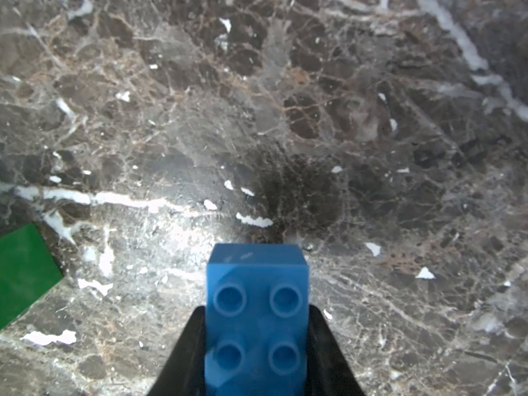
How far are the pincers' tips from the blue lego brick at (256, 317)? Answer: 1.6 cm
